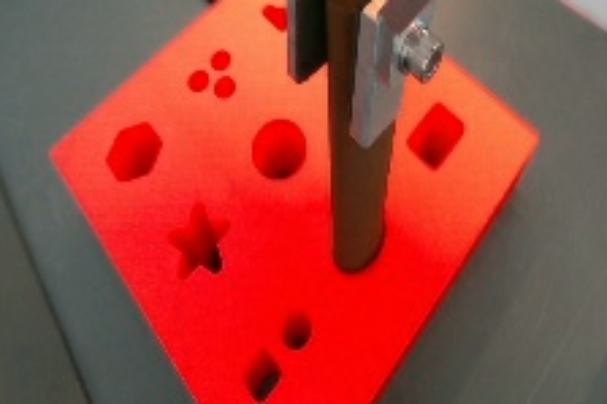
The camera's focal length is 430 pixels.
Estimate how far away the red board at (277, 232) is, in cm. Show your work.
Real span: about 23.7 cm
Opposite edges: (95, 111), (419, 327)
Span in the image = sqrt((419 - 95)^2 + (327 - 111)^2) = 389 px
Depth = focal length * real span / span in the image = 430 * 23.7 / 389 = 26.2 cm
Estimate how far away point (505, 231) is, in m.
0.30
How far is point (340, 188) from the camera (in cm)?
18.7
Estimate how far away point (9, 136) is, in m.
0.35
